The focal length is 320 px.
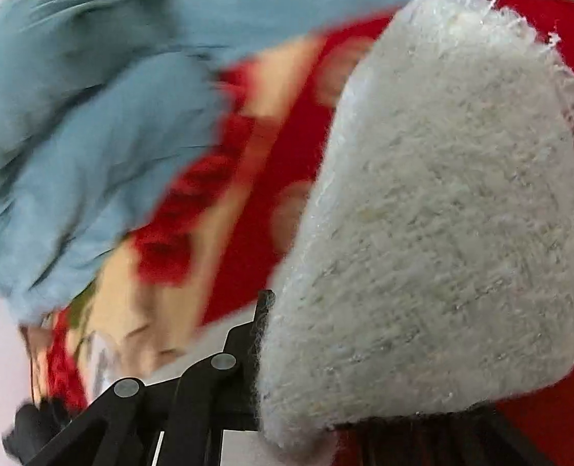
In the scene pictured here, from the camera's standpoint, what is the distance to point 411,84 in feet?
0.220

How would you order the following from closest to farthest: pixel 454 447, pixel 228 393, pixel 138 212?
pixel 454 447, pixel 228 393, pixel 138 212

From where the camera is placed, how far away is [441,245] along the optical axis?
6.0cm

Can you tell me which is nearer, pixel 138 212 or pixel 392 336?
pixel 392 336

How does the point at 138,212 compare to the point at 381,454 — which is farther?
the point at 138,212

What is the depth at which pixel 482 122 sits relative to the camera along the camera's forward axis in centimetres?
6.1

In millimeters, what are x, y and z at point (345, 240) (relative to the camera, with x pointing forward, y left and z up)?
(65, -12, -2)

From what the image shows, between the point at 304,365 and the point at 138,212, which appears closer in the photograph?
the point at 304,365

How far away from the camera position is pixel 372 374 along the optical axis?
59 mm

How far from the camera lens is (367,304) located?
62 mm

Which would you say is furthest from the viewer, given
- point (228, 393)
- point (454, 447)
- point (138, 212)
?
point (138, 212)

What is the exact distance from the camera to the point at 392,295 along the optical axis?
0.199 feet

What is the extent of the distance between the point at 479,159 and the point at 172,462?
91 millimetres

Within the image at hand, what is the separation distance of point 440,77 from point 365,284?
53mm

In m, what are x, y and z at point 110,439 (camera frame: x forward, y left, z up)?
(0.052, 0.040, -0.047)

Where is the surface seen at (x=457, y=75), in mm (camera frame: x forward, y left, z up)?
(63, -42, 38)

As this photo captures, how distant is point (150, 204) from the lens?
36.9cm

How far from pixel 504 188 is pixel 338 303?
45 millimetres

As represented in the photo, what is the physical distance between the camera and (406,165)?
6.4cm

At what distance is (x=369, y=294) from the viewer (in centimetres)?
6.2

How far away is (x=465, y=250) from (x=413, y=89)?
40mm

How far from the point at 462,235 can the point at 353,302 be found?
0.027 metres

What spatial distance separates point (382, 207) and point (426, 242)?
12 mm
